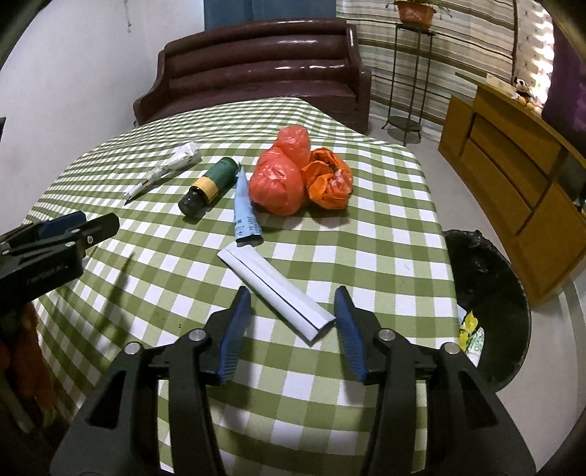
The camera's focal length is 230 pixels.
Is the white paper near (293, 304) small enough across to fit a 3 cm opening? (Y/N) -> Y
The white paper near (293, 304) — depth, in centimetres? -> Approximately 12.1 cm
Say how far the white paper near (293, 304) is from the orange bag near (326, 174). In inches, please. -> Approximately 4.0 in
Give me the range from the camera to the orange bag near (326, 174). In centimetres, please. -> Approximately 16.8 cm
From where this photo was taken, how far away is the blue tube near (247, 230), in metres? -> Approximately 0.162 m
